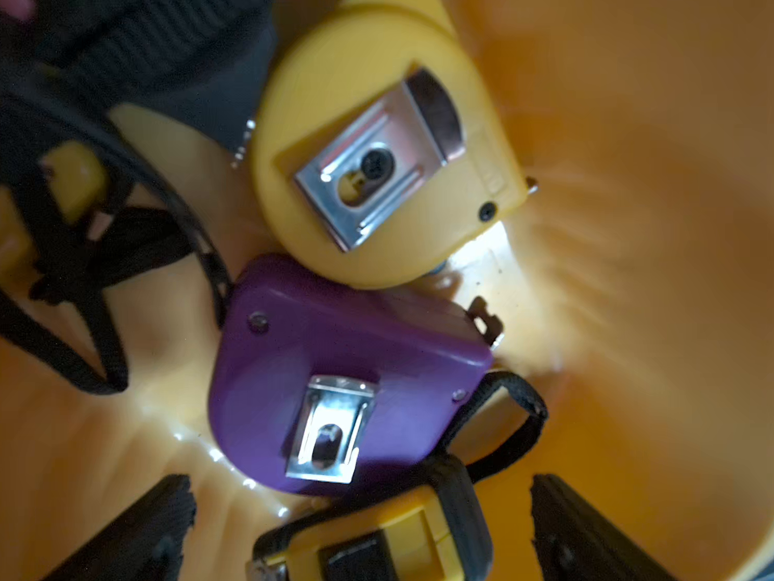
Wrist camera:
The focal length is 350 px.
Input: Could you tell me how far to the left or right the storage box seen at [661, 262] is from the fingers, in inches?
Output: right by 2.7 in
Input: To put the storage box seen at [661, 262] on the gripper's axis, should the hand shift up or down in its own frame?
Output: up
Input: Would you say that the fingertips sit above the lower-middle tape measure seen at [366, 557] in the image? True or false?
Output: true
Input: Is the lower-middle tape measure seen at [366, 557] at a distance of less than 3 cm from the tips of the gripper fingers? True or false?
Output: true
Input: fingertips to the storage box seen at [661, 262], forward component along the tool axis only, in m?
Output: 0.010 m
